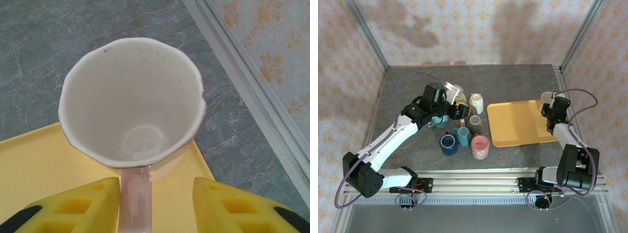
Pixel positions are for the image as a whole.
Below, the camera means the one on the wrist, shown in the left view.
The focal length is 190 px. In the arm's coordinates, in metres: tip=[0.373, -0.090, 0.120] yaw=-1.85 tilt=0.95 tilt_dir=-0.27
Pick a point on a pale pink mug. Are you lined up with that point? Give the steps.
Pale pink mug: pixel (131, 107)
Spot straight below the gripper: (159, 201)
Error right in the picture ~ -0.020 m
Error up in the picture ~ 0.060 m
Picture right, in the arm's axes = (cos(yaw), sin(yaw)) = (cos(-1.85), sin(-1.85)) = (-0.276, -0.961)
Picture up, in the arm's axes = (-sin(yaw), cos(yaw)) = (0.961, -0.276)
Move = error right * picture right + error up * picture up = -0.020 * (-0.276, -0.961) + 0.060 * (0.961, -0.276) = (0.063, 0.003) m
Target = tip + move = (0.373, -0.090) + (0.063, 0.003) = (0.436, -0.087) m
Distance to move = sqrt(0.063**2 + 0.003**2) = 0.063 m
Lined up (within 0.02 m)? 0.063 >= 0.02, so no
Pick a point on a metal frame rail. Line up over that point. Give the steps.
Metal frame rail: pixel (251, 92)
Spot straight below the gripper: (159, 201)
Error right in the picture ~ 0.135 m
Error up in the picture ~ 0.146 m
Picture right, in the arm's axes = (cos(yaw), sin(yaw)) = (cos(-1.85), sin(-1.85)) = (-0.276, -0.961)
Picture up, in the arm's axes = (-sin(yaw), cos(yaw)) = (0.961, -0.276)
Move = error right * picture right + error up * picture up = 0.135 * (-0.276, -0.961) + 0.146 * (0.961, -0.276) = (0.103, -0.170) m
Target = tip + move = (0.373, -0.090) + (0.103, -0.170) = (0.476, -0.260) m
Distance to move = sqrt(0.103**2 + (-0.170)**2) = 0.199 m
Lined up to begin with (within 0.02 m)? 0.199 >= 0.02, so no
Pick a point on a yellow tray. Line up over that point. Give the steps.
Yellow tray: pixel (29, 159)
Spot straight below the gripper: (159, 201)
Error right in the picture ~ -0.138 m
Error up in the picture ~ 0.039 m
Picture right, in the arm's axes = (cos(yaw), sin(yaw)) = (cos(-1.85), sin(-1.85)) = (-0.276, -0.961)
Picture up, in the arm's axes = (-sin(yaw), cos(yaw)) = (0.961, -0.276)
Move = error right * picture right + error up * picture up = -0.138 * (-0.276, -0.961) + 0.039 * (0.961, -0.276) = (0.076, 0.122) m
Target = tip + move = (0.373, -0.090) + (0.076, 0.122) = (0.449, 0.032) m
Distance to move = sqrt(0.076**2 + 0.122**2) = 0.144 m
Lined up to begin with (within 0.02 m)? 0.144 >= 0.02, so no
